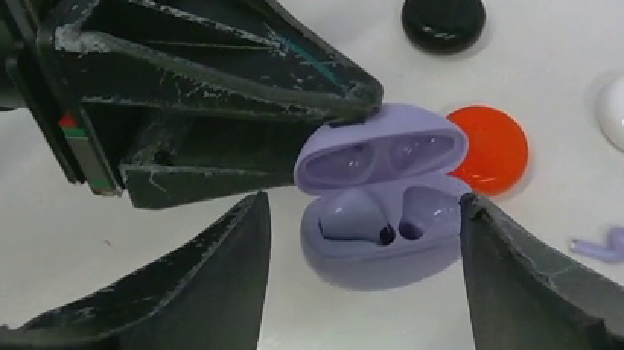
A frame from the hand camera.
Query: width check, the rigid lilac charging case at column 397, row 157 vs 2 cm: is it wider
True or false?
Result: true
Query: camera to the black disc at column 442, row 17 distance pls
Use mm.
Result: 340 mm
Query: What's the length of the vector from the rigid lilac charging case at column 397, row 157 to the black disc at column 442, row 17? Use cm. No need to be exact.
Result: 20 cm
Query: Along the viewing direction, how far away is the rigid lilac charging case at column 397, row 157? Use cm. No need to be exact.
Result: 16 cm
